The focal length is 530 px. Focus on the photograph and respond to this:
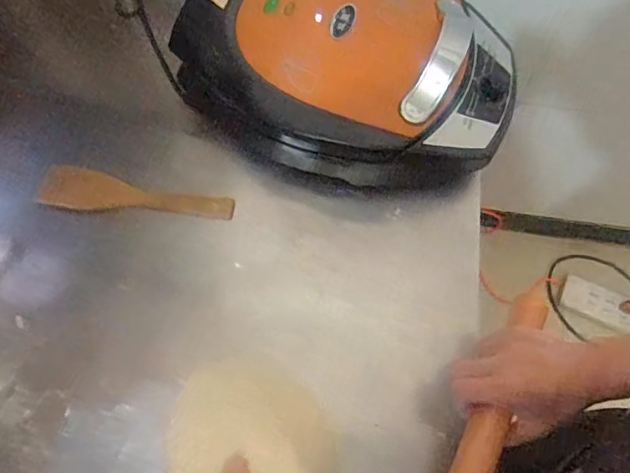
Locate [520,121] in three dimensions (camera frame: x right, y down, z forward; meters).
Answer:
(0.405, -0.226, 1.018)

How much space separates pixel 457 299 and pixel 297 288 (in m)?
0.185

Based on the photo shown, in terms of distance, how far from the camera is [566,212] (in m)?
1.328

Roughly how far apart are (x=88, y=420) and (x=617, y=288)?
1278 millimetres

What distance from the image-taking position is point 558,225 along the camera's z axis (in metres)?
1.374

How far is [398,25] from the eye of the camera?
0.641 metres

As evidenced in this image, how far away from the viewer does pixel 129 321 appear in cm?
59.4

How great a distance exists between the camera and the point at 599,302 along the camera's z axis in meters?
1.344

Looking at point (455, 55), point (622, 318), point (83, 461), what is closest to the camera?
point (83, 461)

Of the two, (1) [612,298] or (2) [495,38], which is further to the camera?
(1) [612,298]

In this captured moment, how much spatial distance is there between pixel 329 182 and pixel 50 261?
0.339m

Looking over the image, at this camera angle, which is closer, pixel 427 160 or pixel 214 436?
pixel 214 436

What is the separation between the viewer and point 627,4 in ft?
2.358

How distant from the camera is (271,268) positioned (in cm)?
62.8

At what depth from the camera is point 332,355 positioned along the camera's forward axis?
59.5cm

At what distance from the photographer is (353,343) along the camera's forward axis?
0.602 metres

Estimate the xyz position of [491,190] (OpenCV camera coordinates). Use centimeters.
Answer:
(43.7, -11.3, 129.0)

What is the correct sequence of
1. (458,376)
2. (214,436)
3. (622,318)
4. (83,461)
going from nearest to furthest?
(214,436)
(458,376)
(83,461)
(622,318)

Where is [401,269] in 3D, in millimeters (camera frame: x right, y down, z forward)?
(102, 38, 623)

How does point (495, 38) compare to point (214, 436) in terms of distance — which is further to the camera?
point (495, 38)

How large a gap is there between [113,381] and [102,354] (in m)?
0.032

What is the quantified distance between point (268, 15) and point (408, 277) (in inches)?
14.28

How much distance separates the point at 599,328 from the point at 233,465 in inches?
49.04
